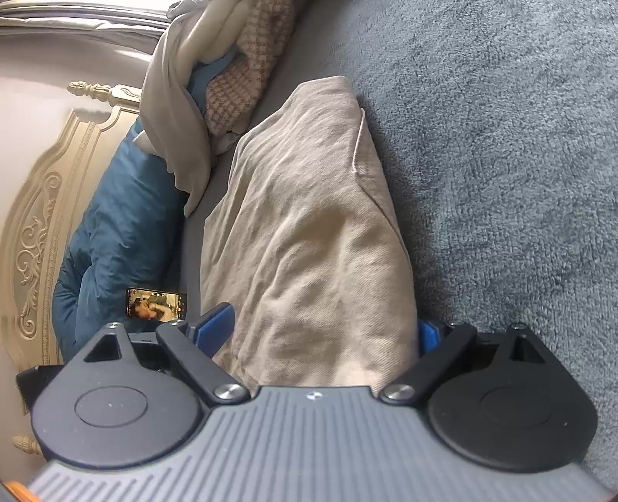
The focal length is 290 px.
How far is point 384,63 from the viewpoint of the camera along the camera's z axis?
0.185 m

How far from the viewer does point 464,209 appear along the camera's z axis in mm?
121

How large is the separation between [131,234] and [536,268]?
2.453 feet

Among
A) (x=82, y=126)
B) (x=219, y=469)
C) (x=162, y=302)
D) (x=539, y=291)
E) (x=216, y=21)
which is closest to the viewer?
(x=219, y=469)

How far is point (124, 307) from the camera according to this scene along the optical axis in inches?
23.47

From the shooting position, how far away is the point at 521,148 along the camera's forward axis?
0.319 ft

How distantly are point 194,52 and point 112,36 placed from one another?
147.5 centimetres

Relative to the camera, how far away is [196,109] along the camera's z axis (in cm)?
36.2

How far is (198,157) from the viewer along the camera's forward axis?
0.428 metres

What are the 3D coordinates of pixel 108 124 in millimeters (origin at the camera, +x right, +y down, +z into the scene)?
(-983, -567, 1036)

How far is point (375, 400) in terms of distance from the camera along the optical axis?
5.2 centimetres

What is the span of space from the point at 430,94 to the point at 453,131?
0.035m

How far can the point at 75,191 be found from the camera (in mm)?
901

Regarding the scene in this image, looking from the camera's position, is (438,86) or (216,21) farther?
(216,21)

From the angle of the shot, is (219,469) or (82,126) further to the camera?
(82,126)

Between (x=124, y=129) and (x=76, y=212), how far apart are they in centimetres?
46.4

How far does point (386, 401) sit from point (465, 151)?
0.400 feet

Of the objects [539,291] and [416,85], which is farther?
[416,85]

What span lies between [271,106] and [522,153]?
31.2 centimetres

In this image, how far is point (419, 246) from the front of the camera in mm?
140

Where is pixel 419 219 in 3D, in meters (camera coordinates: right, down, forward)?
(0.054, -0.012, 0.142)

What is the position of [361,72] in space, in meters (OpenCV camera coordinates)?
(0.039, -0.139, 0.204)

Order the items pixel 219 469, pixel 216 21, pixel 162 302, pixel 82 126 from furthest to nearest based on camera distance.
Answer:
pixel 82 126 → pixel 162 302 → pixel 216 21 → pixel 219 469
